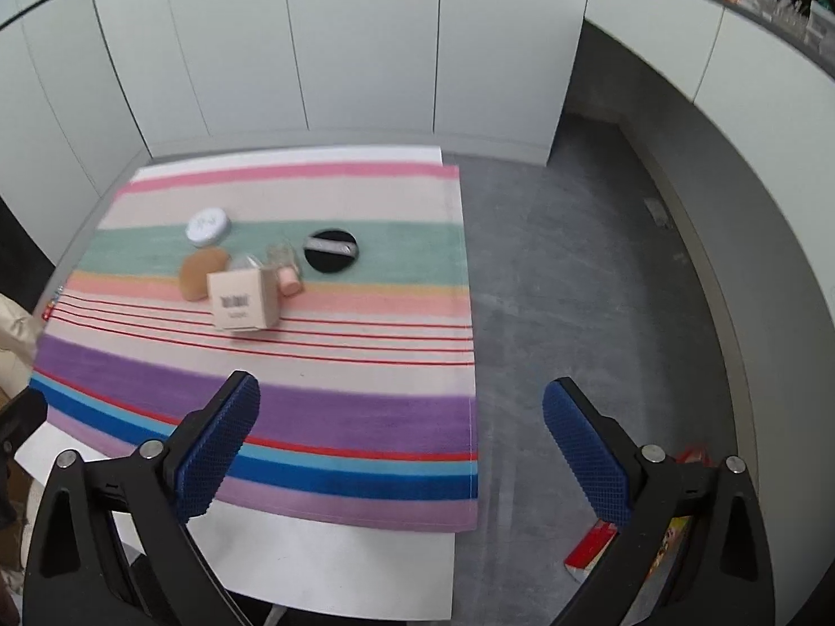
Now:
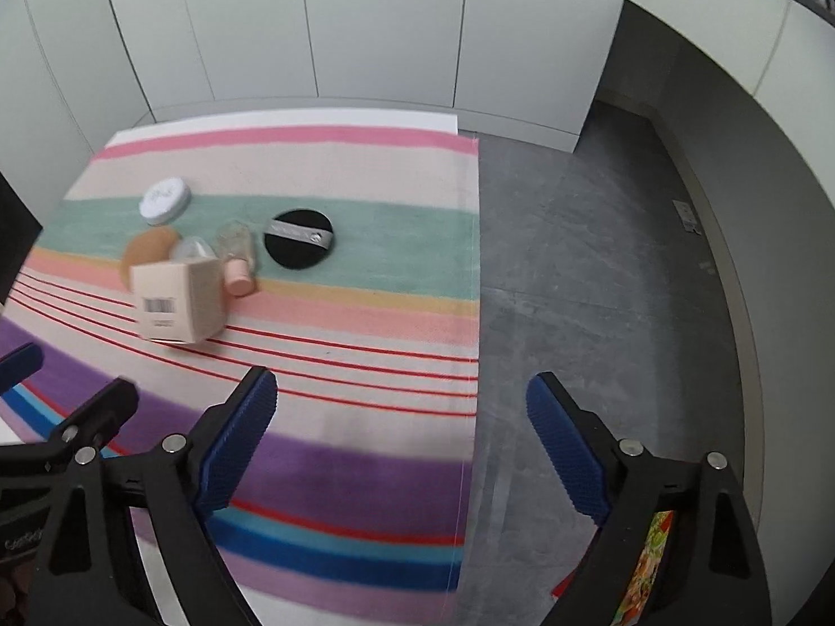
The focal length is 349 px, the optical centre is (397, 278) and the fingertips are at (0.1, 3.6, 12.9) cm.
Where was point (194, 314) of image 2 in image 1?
[265, 306]
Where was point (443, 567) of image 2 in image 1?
[464, 481]
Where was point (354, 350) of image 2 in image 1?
[381, 326]
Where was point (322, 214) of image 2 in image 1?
[347, 232]
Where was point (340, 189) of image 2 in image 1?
[356, 212]
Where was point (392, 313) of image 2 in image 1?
[406, 298]
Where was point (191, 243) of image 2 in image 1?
[243, 258]
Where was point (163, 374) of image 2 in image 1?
[227, 359]
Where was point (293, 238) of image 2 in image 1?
[327, 251]
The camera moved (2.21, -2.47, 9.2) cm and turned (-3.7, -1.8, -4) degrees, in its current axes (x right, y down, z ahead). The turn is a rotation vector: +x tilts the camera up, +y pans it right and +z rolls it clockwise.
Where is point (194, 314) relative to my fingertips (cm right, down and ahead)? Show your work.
In image 1: (265, 306)
Lens distortion: too large to triangulate
Depth by eye ≈ 18.8 cm
Right of the camera ≈ -12.5 cm
Down from the camera ≈ 2.2 cm
From the fingertips = (right, down, depth) - fingertips = (-12.5, 2.2, 18.8) - (0.1, 3.6, 12.9) = (-12.6, -1.4, 5.9) cm
If I closed now, would that point be between the fingertips? no
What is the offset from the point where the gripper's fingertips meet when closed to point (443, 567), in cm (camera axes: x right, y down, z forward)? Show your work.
In image 1: (464, 481)
Lens distortion: too large to triangulate
Depth by eye ≈ 15.0 cm
Right of the camera ≈ 2.7 cm
Down from the camera ≈ 16.8 cm
From the fingertips = (right, down, depth) - fingertips = (2.7, 16.8, 15.0) - (0.1, 3.6, 12.9) = (2.6, 13.2, 2.1) cm
If I closed now, would that point be between the fingertips? no
